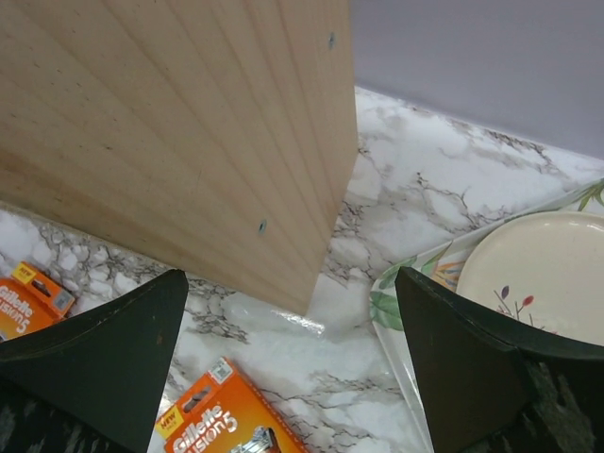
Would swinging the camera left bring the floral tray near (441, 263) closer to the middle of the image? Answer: no
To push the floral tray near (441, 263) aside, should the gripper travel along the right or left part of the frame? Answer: right
